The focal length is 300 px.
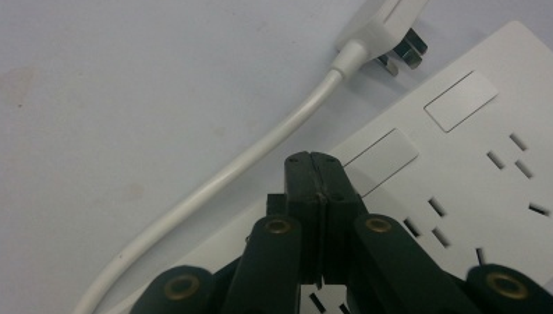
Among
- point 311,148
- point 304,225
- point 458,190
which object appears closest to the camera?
point 304,225

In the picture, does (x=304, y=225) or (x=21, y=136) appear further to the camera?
(x=21, y=136)

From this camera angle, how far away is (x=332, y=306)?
103 mm

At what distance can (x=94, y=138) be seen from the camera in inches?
5.95

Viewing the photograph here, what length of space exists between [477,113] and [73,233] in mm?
184

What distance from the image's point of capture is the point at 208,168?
145 mm

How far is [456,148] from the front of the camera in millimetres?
118

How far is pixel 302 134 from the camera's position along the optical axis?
0.486 ft

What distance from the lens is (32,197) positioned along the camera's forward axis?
0.475 feet

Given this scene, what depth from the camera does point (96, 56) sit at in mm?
163

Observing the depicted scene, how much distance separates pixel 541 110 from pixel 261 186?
0.399 ft

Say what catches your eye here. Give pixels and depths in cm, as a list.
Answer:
- power strip [489, 124]: 12.0 cm

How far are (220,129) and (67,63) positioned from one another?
0.092 meters

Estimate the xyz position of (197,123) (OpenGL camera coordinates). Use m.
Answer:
(-0.039, 0.017, -0.151)

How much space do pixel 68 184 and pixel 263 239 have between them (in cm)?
12.5

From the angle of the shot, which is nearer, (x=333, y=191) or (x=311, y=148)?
(x=333, y=191)

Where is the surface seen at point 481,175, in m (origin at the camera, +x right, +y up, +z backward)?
(0.080, -0.007, -0.115)

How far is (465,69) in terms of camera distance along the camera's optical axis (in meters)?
0.126
